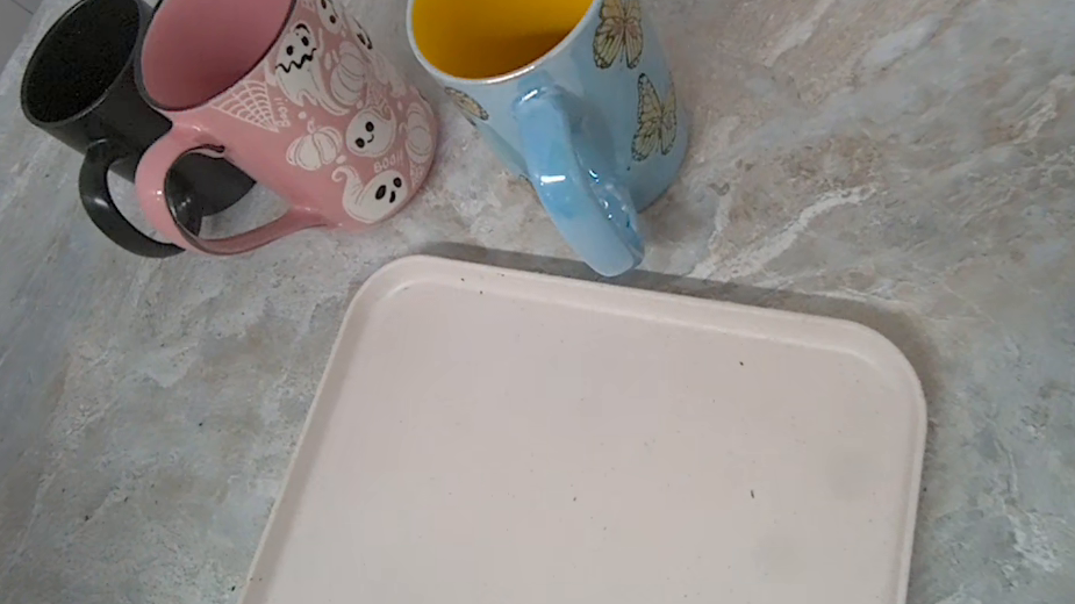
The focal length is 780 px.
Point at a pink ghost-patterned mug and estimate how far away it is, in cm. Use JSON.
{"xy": [266, 74], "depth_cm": 32.1}
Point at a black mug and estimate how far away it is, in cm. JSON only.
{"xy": [88, 50], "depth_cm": 43.2}
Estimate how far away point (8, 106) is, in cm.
58.8
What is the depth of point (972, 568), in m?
0.270
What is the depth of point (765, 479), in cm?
30.1
